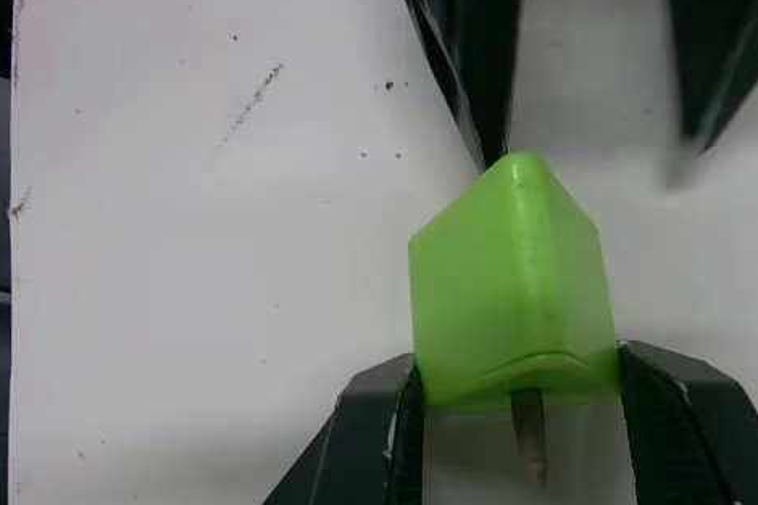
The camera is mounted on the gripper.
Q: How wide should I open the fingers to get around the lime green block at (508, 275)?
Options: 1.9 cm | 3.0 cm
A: 3.0 cm
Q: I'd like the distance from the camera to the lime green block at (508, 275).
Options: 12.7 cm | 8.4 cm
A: 8.4 cm
